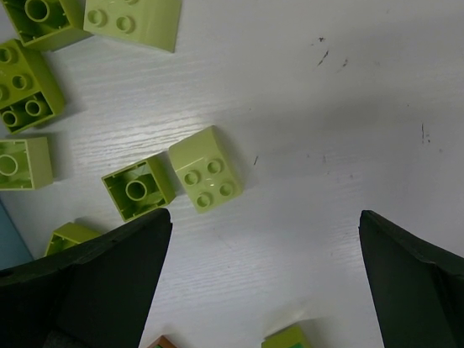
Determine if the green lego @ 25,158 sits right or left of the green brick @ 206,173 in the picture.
left
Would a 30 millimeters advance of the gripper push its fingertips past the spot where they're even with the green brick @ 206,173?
No.
